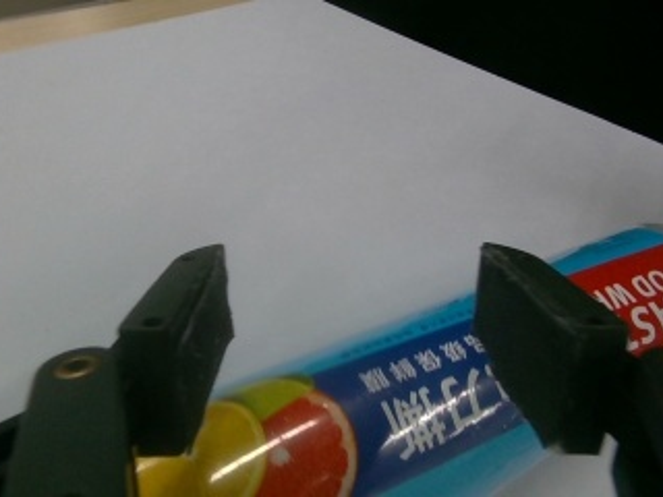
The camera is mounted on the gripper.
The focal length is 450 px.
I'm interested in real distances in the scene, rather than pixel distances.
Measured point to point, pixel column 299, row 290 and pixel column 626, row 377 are 0.15m apart.
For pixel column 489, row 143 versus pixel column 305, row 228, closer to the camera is pixel column 305, row 228.
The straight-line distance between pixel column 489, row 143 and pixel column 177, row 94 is 0.23m.
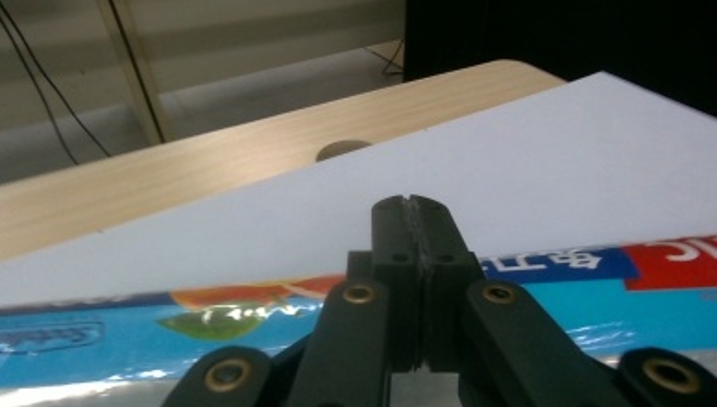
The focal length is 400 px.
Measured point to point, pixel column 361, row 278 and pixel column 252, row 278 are 0.11m apart.
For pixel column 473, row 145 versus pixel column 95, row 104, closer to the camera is pixel column 473, row 145.
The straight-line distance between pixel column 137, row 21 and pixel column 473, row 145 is 1.20m.
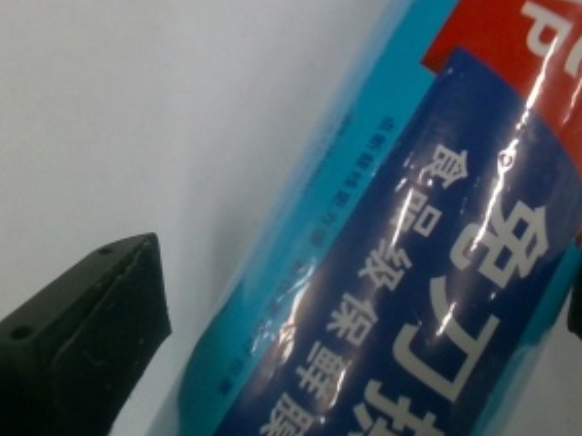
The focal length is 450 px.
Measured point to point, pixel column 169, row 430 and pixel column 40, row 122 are 0.11m apart.
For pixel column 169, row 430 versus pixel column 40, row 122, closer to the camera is pixel column 169, row 430.
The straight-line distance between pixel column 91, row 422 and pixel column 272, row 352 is 0.03m.
